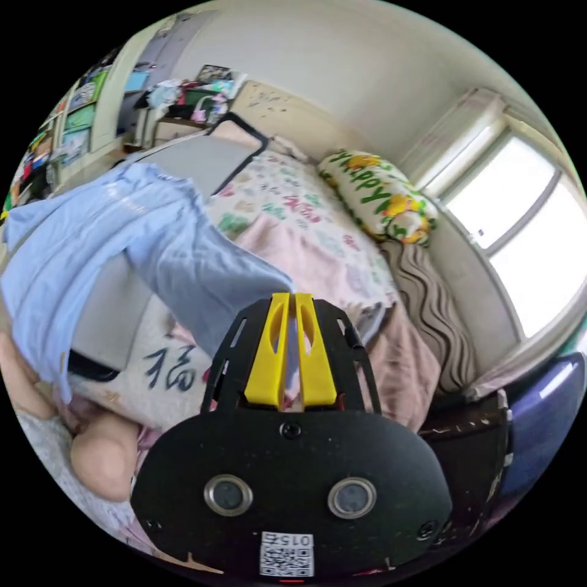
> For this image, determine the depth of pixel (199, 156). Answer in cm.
Looks like 63.6 centimetres.
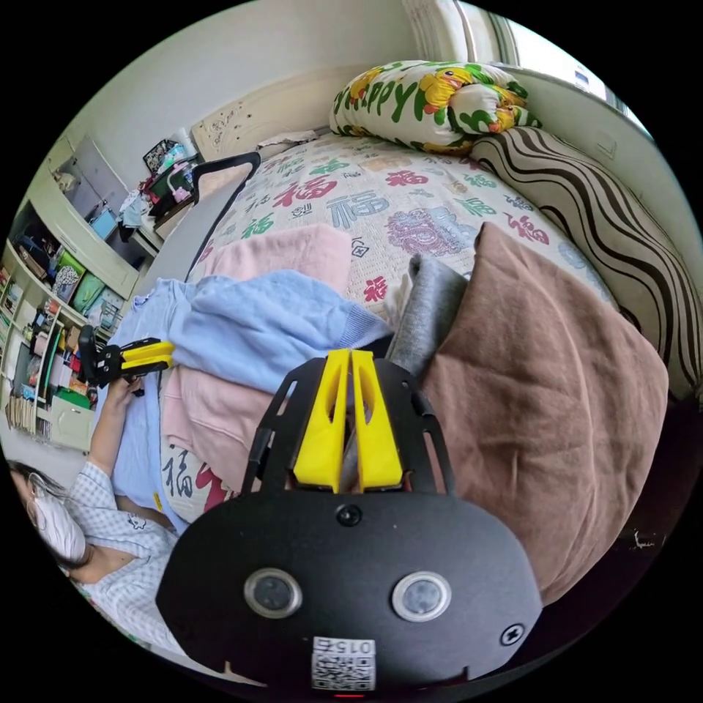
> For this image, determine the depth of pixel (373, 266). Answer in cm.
Looks like 32.7 centimetres.
